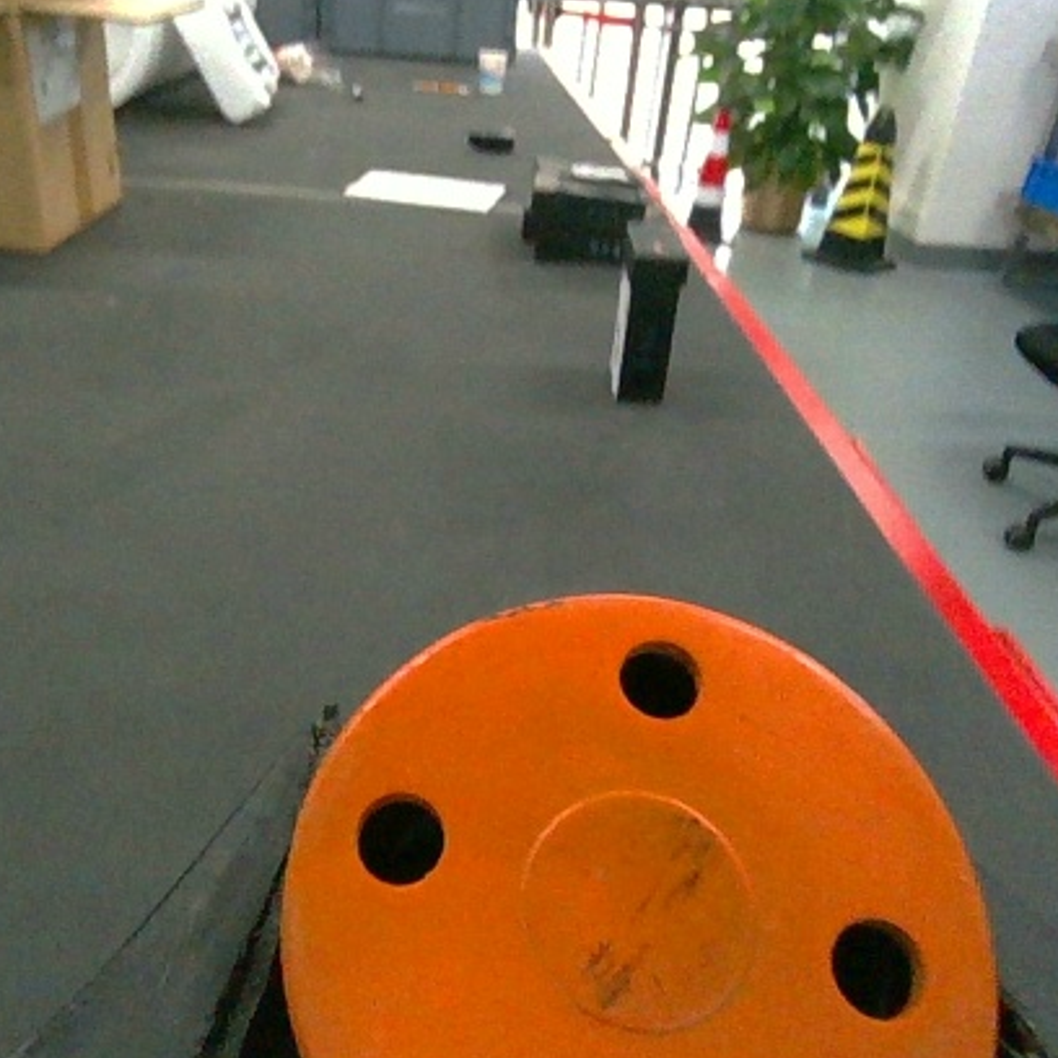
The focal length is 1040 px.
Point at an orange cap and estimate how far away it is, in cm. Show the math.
Position in the image: (634, 888)
Endpoints: (286, 862), (971, 862)
Apparent span = 971 - 286 = 685 px
Real span ≈ 4.5 cm
Distance from the camera = focal length × real span / apparent span = 1040 × 4.5 / 685 = 6.8 cm
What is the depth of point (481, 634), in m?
0.073
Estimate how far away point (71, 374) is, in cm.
88.2
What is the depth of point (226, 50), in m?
1.838
